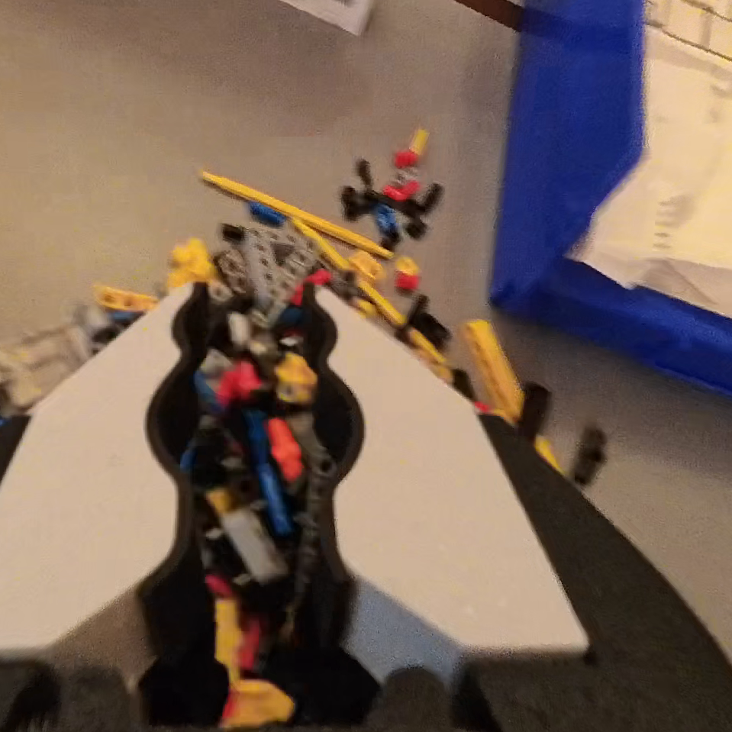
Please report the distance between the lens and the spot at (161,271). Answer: 0.234 meters
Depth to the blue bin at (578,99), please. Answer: 0.251 meters
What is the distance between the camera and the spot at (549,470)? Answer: 0.090 meters
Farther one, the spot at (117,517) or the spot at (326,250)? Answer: the spot at (326,250)
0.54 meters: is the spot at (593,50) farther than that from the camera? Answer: no
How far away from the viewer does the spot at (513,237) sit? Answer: 0.278 meters
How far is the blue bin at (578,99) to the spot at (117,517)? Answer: 0.241 meters
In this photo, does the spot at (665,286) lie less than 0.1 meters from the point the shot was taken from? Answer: no
